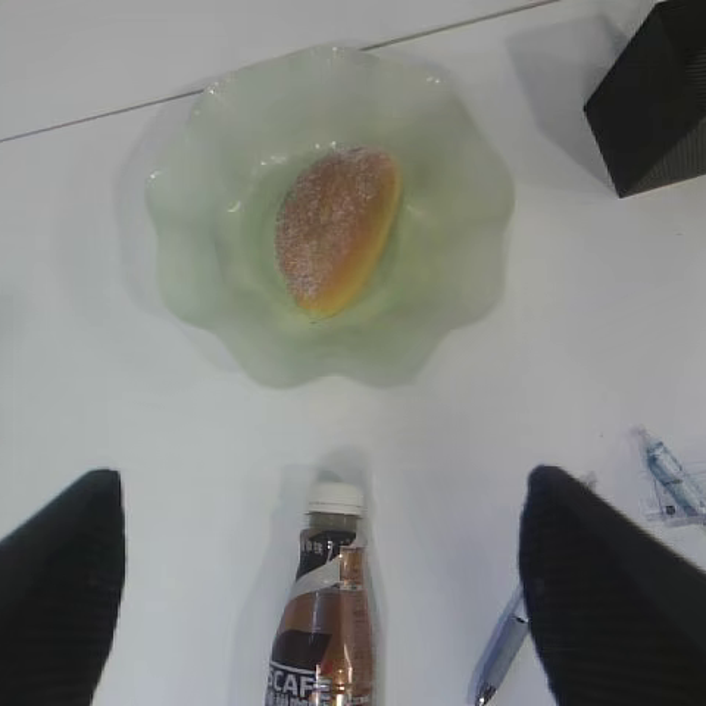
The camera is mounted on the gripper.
To get to the bread, must the plate at x=456, y=281 move right or left in the picture? -> left
what vertical direction in the picture gets the gripper closer to the coffee bottle, down or up? -> down
Horizontally in the image, is the plate at x=456, y=281 on the left or the right of the coffee bottle? -> right
Image-space vertical direction of the coffee bottle relative to the bread: up or down? -> down
Is advancing the gripper 8 in too little to take its fingertips up to the plate at x=456, y=281? Write 1 for yes and 0 for no. -> 1
Ignoring horizontal offset, is the coffee bottle down or up from the plate at x=456, y=281 in the frame? -> down
